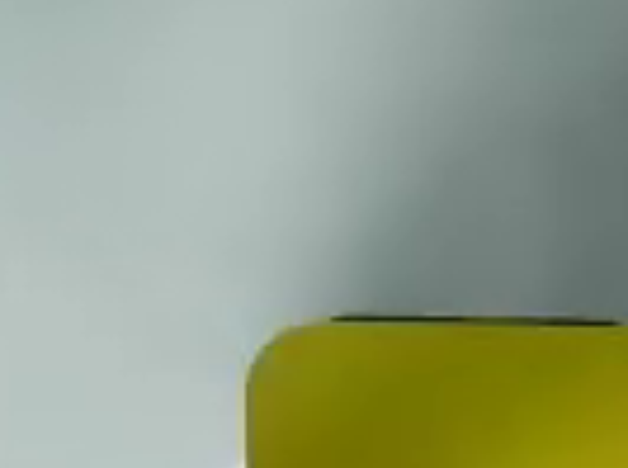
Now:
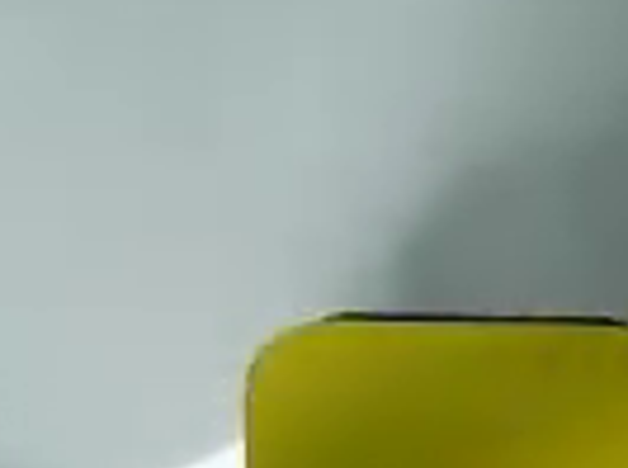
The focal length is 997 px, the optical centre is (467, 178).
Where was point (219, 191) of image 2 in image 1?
[198, 217]
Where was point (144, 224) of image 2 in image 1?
[130, 255]
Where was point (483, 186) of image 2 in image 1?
[450, 189]
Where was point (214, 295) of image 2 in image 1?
[203, 317]
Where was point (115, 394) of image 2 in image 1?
[118, 421]
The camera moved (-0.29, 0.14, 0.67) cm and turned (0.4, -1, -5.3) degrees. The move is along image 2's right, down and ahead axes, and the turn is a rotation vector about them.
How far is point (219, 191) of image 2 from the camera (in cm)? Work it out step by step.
Same point in image 1: (198, 217)
Lens distortion: too large to triangulate
Depth: about 16.2 cm
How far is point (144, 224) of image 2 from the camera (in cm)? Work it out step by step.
Same point in image 1: (130, 255)
Lens distortion: too large to triangulate
Depth: about 16.2 cm
